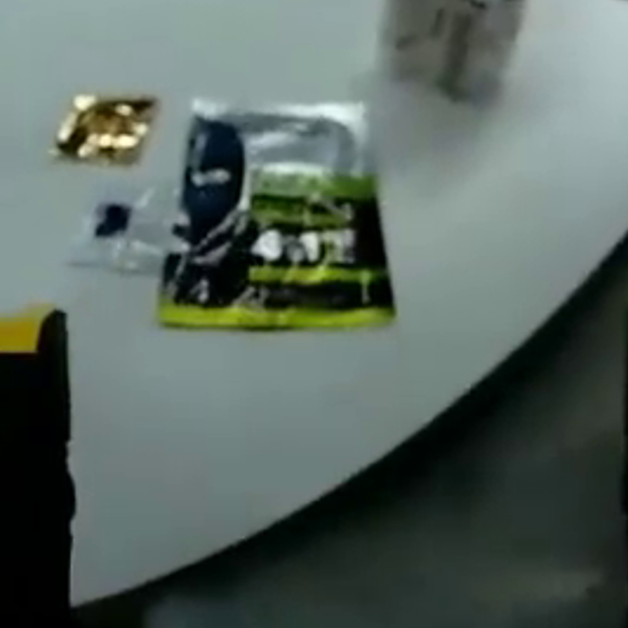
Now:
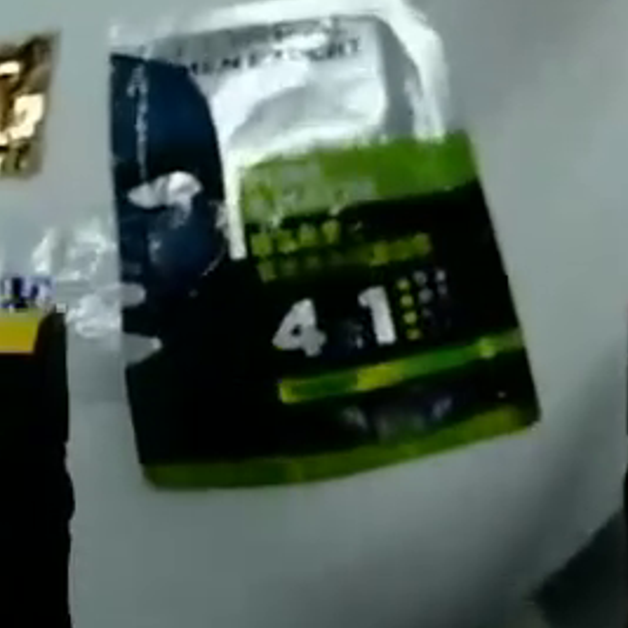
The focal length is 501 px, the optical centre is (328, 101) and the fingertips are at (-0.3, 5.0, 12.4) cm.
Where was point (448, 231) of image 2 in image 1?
[356, 217]
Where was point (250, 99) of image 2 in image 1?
[266, 145]
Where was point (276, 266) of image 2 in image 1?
[262, 215]
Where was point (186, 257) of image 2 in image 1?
[215, 206]
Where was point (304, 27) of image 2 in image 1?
[301, 120]
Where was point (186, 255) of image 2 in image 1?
[216, 205]
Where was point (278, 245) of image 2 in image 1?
[265, 207]
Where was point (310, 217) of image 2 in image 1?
[286, 198]
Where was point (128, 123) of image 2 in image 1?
[196, 146]
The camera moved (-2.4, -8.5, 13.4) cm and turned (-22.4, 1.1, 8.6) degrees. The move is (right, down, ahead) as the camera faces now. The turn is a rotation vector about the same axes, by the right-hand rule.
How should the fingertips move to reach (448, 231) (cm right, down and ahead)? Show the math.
In image 1: (356, 217)
Lens distortion: small
With the camera's turn undone = (356, 217) rotated by (22.4, -1.1, -8.6) degrees = (348, 14)
Parallax in y = 14 − 231 = -217 px
Pixels from centre = 14 − 101 = -87 px
Depth = (focal length × move down − pixels from centre × move ahead) ÷ parallax = (501 × (-8.5) − (-87) × 13.4) ÷ (-217) = (-4258.5 − (-1165.8)) ÷ (-217) = -3092.7 ÷ (-217) = 14.3 cm
Right of the camera ≈ 3.5 cm
Down from the camera ≈ 3.9 cm
Offset = (right, down, depth) − fingertips = (3.5, 3.9, 14.3) − (-0.3, 5.0, 12.4) = (3.8, -1.1, 1.9) cm
Between the fingers? no
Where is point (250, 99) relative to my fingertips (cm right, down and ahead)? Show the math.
In image 1: (266, 145)
Lens distortion: small
With the camera's turn undone = (266, 145) rotated by (22.4, -1.1, -8.6) degrees = (246, -45)
Parallax in y = -45 − 99 = -144 px
Pixels from centre = -45 − 101 = -146 px
Depth = (focal length × move down − pixels from centre × move ahead) ÷ parallax = (501 × (-8.5) − (-146) × 13.4) ÷ (-144) = (-4258.5 − (-1956.4)) ÷ (-144) = -2302.1 ÷ (-144) = 16.0 cm
Right of the camera = (x − centre x) × depth ÷ focal length = (250 − 328) × 16.0 ÷ 501 = -2.5 cm
Down from the camera = (y − centre y) × depth ÷ focal length = (99 − 101) × 16.0 ÷ 501 = -0.1 cm
Offset = (right, down, depth) − fingertips = (-2.5, -0.1, 16.0) − (-0.3, 5.0, 12.4) = (-2.2, -5.1, 3.6) cm
Between the fingers? no
